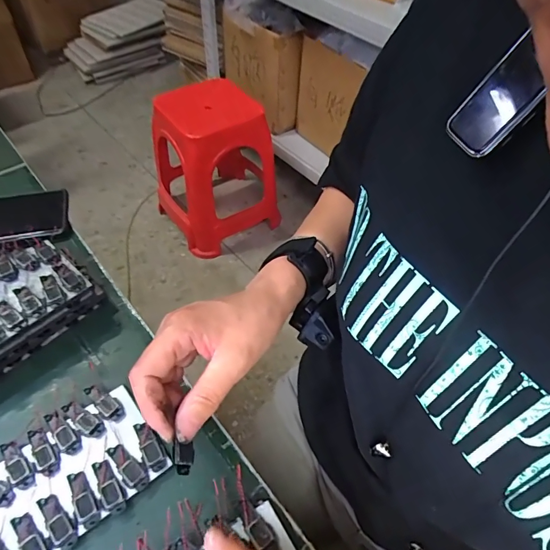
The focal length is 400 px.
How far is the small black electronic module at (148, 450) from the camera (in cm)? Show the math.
Opposite edges: (143, 423), (159, 471)
Real size ≈ 3.8 cm
Size in the image = √((159 − 143)² + (471 − 423)²) = 51 px
Distance = focal length × real size / size in the image = 400 × 3.8 / 51 = 29.8 cm
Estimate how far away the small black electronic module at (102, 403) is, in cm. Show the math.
Opposite edges: (94, 385), (118, 420)
Real size ≈ 3.4 cm
Size in the image = √((118 − 94)² + (420 − 385)²) = 42 px
Distance = focal length × real size / size in the image = 400 × 3.4 / 42 = 32.4 cm
